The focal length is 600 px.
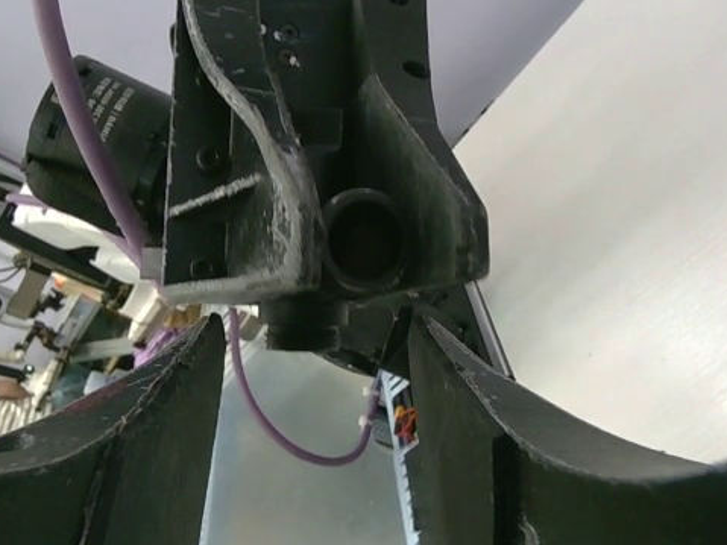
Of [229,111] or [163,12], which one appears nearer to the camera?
[229,111]

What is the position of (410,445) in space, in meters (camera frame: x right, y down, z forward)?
(0.037, 0.139, 0.488)

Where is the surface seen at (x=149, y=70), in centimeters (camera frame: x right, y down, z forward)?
(-23.1, -21.8, 62.1)

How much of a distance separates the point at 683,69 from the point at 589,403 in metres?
0.241

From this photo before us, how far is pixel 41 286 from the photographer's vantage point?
772 millimetres

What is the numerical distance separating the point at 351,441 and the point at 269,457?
0.534ft

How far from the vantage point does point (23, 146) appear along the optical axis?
656 millimetres

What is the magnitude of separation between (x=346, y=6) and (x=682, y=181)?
28.9 centimetres

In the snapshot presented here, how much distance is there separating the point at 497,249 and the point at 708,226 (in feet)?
0.571

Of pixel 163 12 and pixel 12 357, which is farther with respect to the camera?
pixel 12 357

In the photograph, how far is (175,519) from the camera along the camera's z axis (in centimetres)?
9.3

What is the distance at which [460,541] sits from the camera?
9.2cm

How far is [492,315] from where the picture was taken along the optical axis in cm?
47.6

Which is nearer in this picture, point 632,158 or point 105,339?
point 632,158

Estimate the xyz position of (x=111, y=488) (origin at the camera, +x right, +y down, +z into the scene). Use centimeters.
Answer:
(-2.8, 2.4, 6.4)

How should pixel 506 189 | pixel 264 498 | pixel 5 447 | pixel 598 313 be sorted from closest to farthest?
1. pixel 5 447
2. pixel 598 313
3. pixel 506 189
4. pixel 264 498

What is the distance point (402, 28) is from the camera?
167mm

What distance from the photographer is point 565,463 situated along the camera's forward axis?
0.219 feet

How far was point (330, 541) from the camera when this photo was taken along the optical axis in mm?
520

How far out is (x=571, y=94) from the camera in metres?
0.505

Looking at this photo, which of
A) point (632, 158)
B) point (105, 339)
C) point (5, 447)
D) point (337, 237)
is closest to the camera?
point (5, 447)

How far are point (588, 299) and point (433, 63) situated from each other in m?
0.358

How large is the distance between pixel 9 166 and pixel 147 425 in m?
0.699
